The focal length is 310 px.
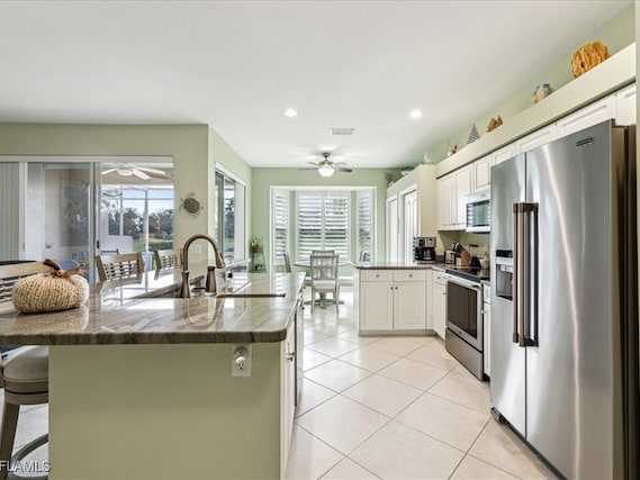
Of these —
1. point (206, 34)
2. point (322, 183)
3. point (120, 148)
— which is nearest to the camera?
point (206, 34)

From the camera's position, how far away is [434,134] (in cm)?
419

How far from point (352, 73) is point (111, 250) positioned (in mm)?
3798

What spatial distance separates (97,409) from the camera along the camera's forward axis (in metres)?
1.04

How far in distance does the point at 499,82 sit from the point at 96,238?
5013mm

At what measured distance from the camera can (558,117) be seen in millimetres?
2102

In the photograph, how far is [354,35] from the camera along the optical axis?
211 cm

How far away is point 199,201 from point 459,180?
10.7 feet

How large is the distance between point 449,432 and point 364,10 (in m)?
2.68

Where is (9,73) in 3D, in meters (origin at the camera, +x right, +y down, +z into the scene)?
(-2.71, -1.46, 2.81)

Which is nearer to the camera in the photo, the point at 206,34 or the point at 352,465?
the point at 352,465

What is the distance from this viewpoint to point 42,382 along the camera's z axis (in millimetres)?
1334

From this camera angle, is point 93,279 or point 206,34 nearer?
point 206,34

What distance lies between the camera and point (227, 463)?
1.04m

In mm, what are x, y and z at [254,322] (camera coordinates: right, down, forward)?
(-211, 269, 1016)

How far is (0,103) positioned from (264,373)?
4467mm

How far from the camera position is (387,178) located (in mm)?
6318

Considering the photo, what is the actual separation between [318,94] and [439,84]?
1.14 meters

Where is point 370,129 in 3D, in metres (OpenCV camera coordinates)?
(0.68, -1.45, 4.01)

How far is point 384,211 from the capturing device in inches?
252

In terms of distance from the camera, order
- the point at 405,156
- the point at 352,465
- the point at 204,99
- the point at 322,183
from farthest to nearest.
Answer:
the point at 322,183 > the point at 405,156 > the point at 204,99 > the point at 352,465

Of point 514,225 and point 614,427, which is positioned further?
point 514,225

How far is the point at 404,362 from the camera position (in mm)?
2985
